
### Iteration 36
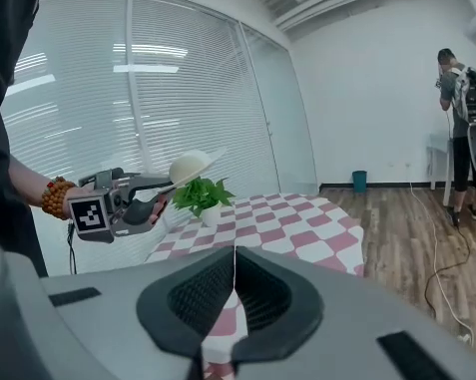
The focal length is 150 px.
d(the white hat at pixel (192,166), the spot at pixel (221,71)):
111.1cm
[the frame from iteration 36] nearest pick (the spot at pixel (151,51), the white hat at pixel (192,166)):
the white hat at pixel (192,166)
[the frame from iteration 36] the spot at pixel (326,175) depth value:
213.2cm

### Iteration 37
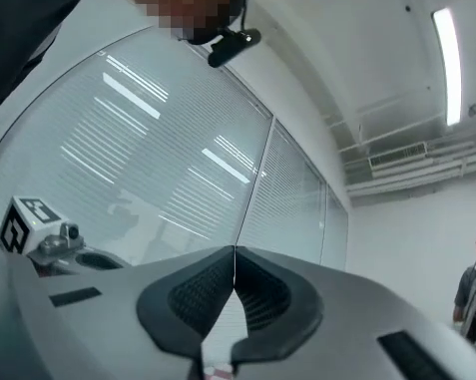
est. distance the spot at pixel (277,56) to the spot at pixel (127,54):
175.6cm
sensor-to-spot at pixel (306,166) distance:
135.9cm
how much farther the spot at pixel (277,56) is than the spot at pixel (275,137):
35.7cm
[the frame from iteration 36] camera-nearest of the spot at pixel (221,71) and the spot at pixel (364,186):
the spot at pixel (221,71)
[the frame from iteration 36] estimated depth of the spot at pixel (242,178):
114.7cm
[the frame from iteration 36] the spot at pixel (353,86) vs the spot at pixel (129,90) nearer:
the spot at pixel (129,90)
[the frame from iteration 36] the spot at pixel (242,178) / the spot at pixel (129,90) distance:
92.6cm
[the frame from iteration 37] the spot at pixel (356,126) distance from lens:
182.2cm
